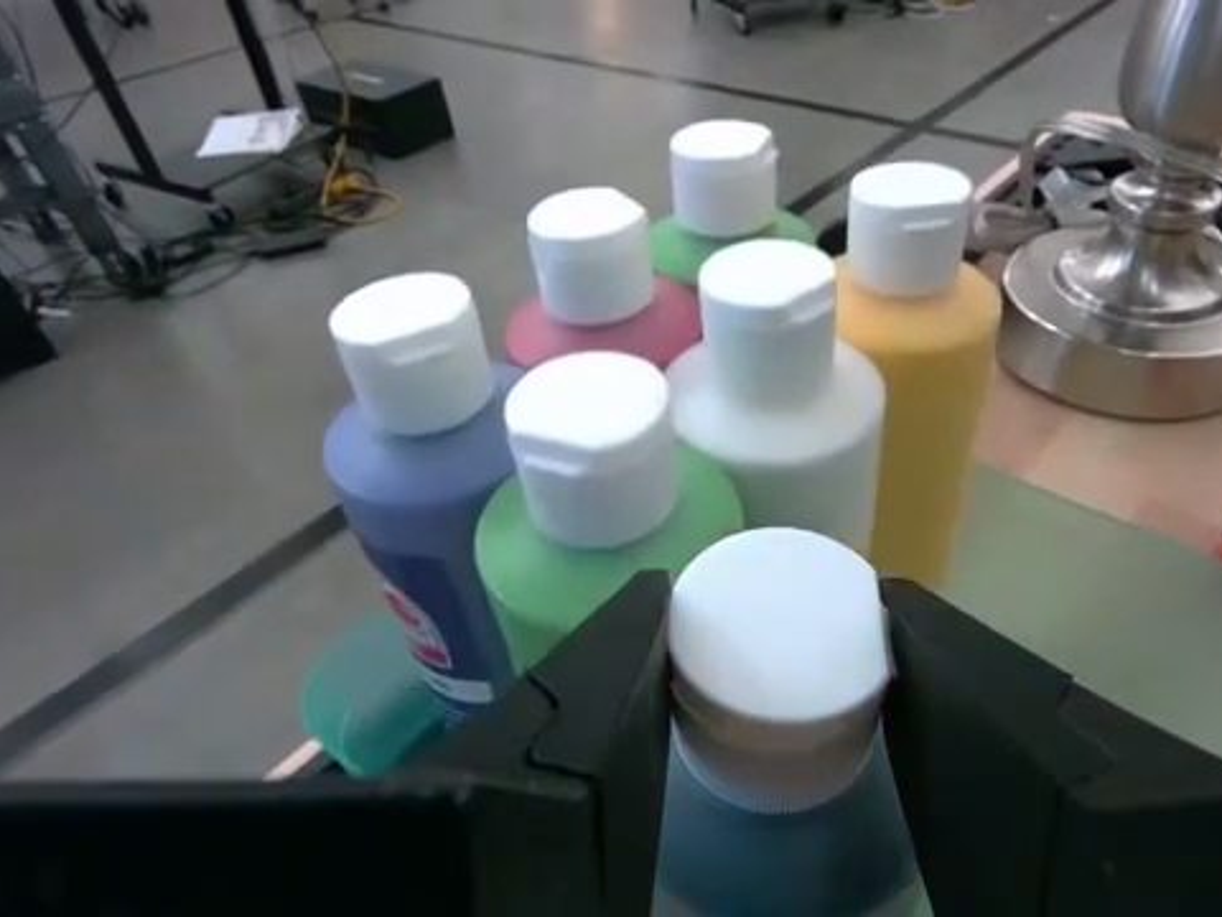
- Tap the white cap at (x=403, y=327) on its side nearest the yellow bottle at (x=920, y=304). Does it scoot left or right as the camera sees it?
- Left
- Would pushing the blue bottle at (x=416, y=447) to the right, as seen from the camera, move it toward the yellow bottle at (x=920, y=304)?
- Yes
